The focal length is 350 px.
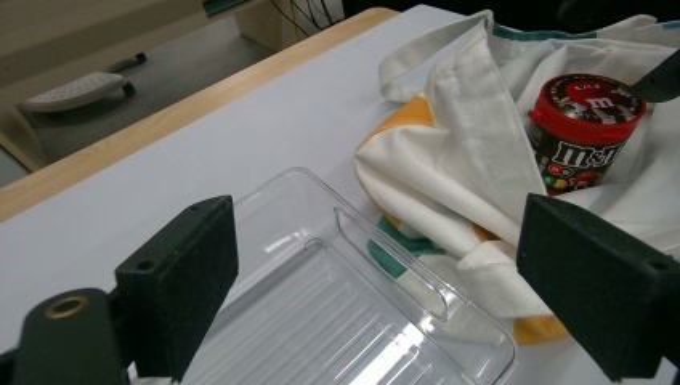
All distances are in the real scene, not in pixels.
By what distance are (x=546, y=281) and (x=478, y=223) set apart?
13.4 cm

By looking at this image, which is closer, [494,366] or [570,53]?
[494,366]

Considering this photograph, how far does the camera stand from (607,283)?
0.07 m

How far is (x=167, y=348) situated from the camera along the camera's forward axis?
66 mm

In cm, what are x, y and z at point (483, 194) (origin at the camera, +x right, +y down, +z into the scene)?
(9.0, 0.2, 21.8)

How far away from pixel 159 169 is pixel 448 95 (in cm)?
28.9

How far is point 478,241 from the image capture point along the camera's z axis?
21.4 cm

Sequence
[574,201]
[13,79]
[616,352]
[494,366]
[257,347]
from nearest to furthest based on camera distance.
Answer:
[616,352] < [494,366] < [257,347] < [574,201] < [13,79]

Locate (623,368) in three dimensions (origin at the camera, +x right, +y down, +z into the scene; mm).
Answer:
(54, 33, 66)

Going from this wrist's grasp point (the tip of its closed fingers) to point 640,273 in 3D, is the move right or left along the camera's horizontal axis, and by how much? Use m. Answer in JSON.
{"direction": "right", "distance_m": 0.044}

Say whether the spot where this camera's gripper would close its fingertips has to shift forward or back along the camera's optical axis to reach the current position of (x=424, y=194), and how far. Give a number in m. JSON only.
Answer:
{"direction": "forward", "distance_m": 0.117}

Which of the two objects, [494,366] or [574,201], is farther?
[574,201]

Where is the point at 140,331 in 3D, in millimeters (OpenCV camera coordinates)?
(-37, 26, 64)

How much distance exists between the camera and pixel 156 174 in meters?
0.35

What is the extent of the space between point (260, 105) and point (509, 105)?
0.950 feet

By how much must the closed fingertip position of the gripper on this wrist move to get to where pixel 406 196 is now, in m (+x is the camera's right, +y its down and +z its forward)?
(0.034, -0.005, 0.116)

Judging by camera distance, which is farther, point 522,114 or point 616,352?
point 522,114

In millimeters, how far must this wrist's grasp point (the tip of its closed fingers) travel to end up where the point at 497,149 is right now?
127

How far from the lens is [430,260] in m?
0.22

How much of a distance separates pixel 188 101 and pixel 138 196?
18.9 centimetres

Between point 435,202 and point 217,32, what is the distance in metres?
2.17

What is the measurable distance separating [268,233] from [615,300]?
24.3cm

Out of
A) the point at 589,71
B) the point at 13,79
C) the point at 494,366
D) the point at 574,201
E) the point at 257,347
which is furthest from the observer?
the point at 13,79

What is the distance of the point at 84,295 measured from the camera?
6.2 cm

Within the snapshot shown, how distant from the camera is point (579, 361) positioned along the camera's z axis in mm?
199

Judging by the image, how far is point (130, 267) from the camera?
0.06 metres

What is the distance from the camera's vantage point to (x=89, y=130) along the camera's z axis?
149.0cm
